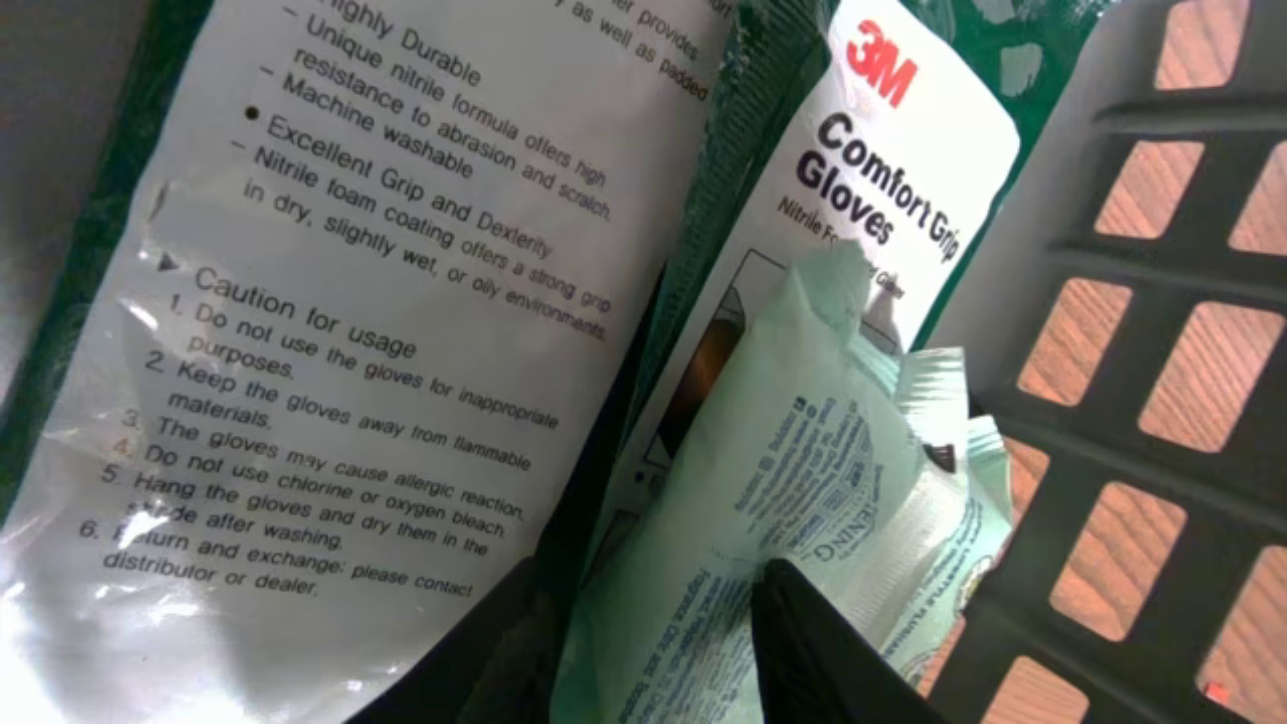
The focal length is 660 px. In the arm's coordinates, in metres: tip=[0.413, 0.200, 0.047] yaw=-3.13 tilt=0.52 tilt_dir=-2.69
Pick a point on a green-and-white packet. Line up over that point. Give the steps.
Green-and-white packet: at (865, 431)
Where the gripper would land: (641, 594)
Gap right in the image ≈ 0.028 m
Gap up in the image ≈ 0.026 m
Image right, in the arm's axes = (cos(yaw), sin(yaw)) = (cos(-3.13), sin(-3.13)) = (-1.000, -0.012)
Image up, in the arm's axes = (-sin(yaw), cos(yaw)) = (0.012, -1.000)
Move = gap right × image right + gap up × image up = 0.028 × (-1.000, -0.012) + 0.026 × (0.012, -1.000) = (-0.028, -0.026) m
New position = tip + move = (0.413, 0.200) + (-0.028, -0.026) = (0.385, 0.174) m
Distance to move = √((-0.028)² + (-0.026)²) = 0.038 m
Lined up before the move (within 0.02 m)? 0.038 ≥ 0.02, so no
